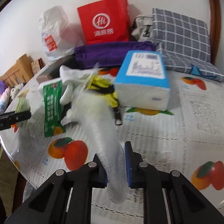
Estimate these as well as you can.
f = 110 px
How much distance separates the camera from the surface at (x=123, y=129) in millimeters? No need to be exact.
Around 170 mm.
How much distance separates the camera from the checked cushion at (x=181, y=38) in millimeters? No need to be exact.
Around 275 mm.
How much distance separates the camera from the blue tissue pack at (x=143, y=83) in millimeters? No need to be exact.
Around 151 mm.
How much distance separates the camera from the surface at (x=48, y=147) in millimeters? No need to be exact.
Around 169 mm.
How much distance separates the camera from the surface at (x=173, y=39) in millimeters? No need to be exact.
Around 287 mm.
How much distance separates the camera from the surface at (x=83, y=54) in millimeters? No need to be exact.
Around 429 mm.
